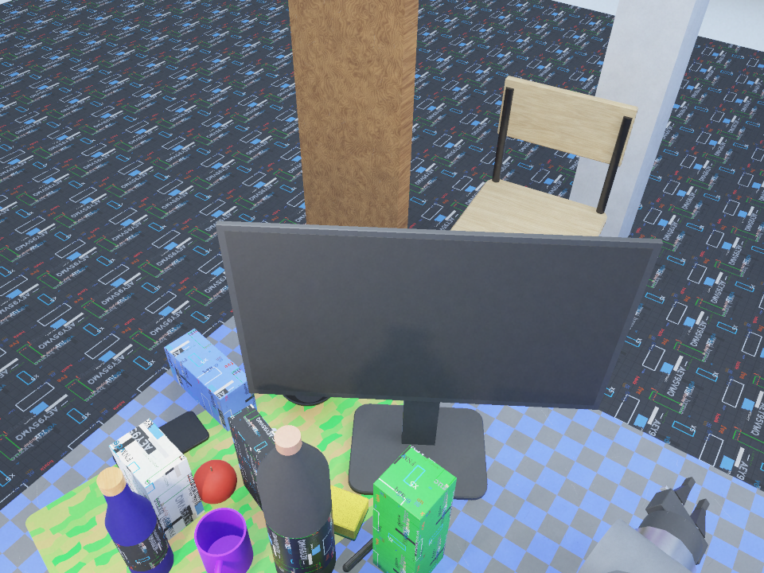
The bottle near (134, 525) has a depth from the camera of 84.3 cm.
The distance between the lens and the monitor near (430, 328) is 89.1 cm.
From the look of it, the point at (25, 537) is 98.7 cm from the camera.
Seen from the camera, the box near (411, 514) lies at a depth of 78.8 cm.
